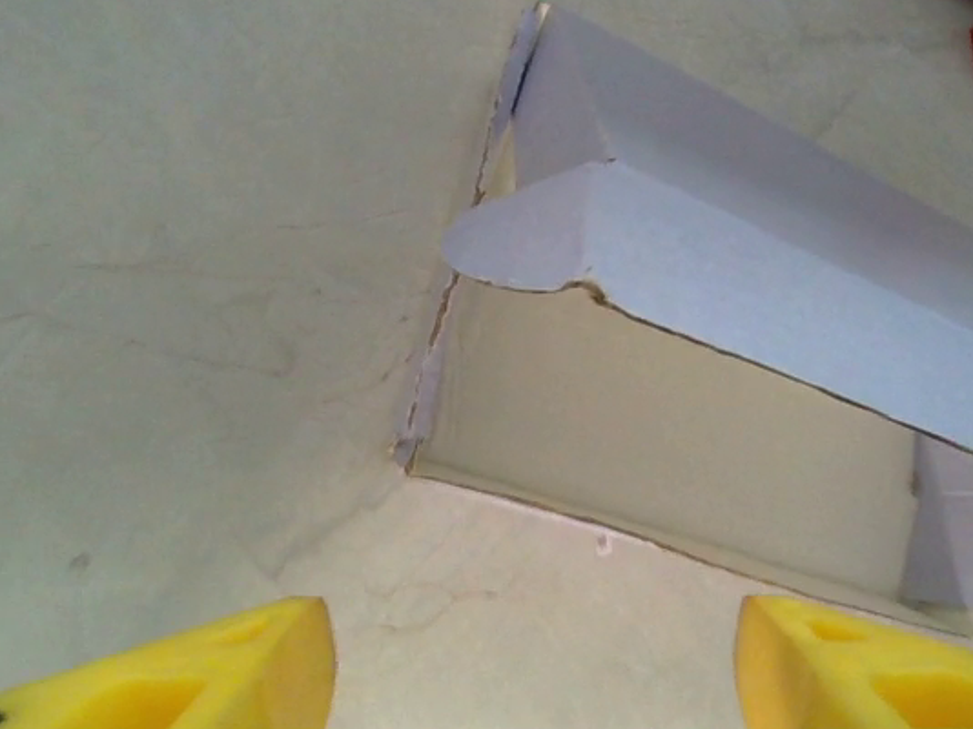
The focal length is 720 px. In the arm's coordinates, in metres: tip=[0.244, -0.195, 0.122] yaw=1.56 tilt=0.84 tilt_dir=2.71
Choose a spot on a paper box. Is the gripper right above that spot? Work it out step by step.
Paper box: pixel (777, 288)
Where the gripper would land: (364, 609)
Offset right in the picture ≈ 0.039 m
Offset up in the picture ≈ 0.052 m
Picture right, in the arm's axes = (cos(yaw), sin(yaw)) = (cos(1.56), sin(1.56)) = (0.011, 1.000)
Picture up, in the arm's axes = (-sin(yaw), cos(yaw)) = (-1.000, 0.011)
Move = offset right × picture right + offset up × picture up = 0.039 × (0.011, 1.000) + 0.052 × (-1.000, 0.011) = (-0.052, 0.040) m
Target = tip + move = (0.244, -0.195) + (-0.052, 0.040) = (0.192, -0.155) m
Distance to move = √((-0.052)² + 0.040²) = 0.066 m
Lined up (within 0.02 m)? 0.066 ≥ 0.02, so no
